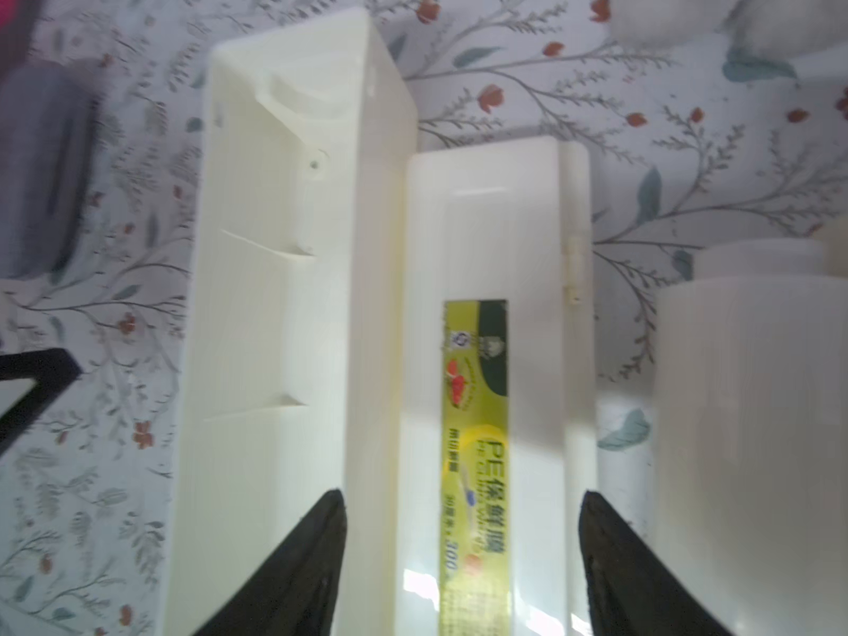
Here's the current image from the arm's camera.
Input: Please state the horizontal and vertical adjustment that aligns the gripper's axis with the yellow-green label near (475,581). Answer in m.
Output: Right: 0.005 m, then down: 0.072 m
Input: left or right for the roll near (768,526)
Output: Right
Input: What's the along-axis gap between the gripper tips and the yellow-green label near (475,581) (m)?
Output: 0.023 m
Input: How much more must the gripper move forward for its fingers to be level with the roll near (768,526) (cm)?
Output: 1.0 cm
